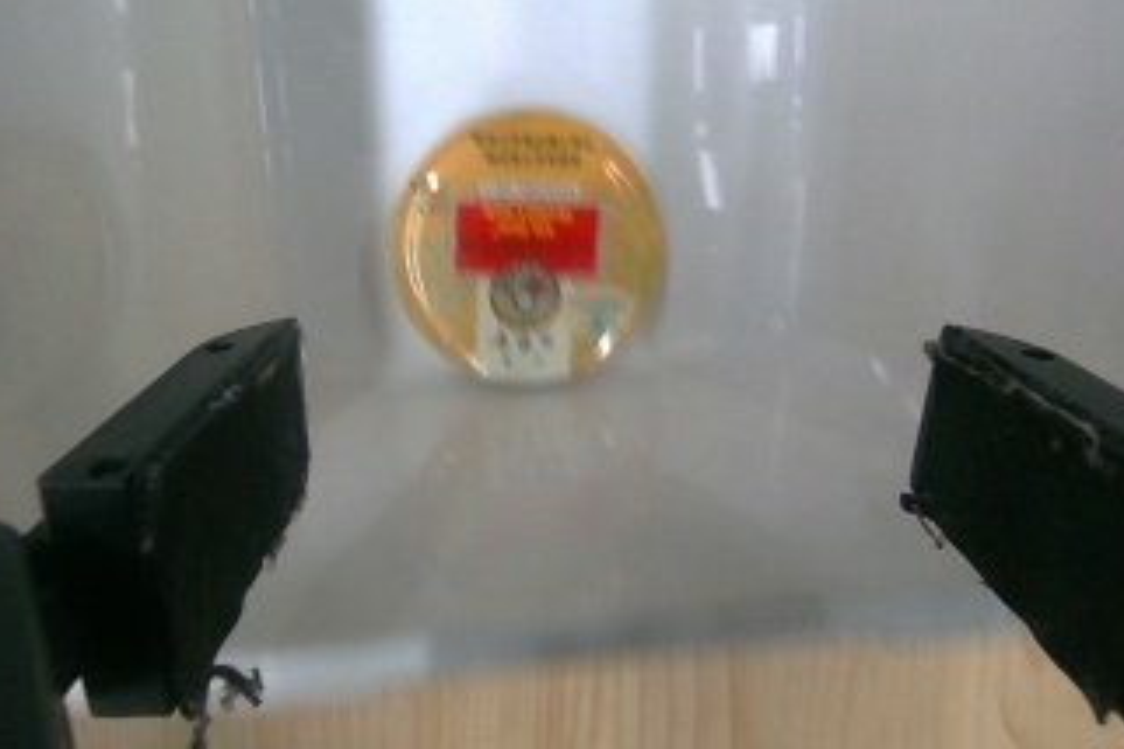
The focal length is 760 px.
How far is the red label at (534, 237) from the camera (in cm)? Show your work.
Real span ≈ 4.0 cm
Opposite edges: (456, 235), (596, 240)
Span in pixels = sqrt((596 - 456)^2 + (240 - 235)^2) = 140 px
Depth = focal length * real span / span in pixels = 760 * 4.0 / 140 = 21.7 cm
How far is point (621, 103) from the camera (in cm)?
21.5
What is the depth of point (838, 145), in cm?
21.4
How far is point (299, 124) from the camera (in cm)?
20.9
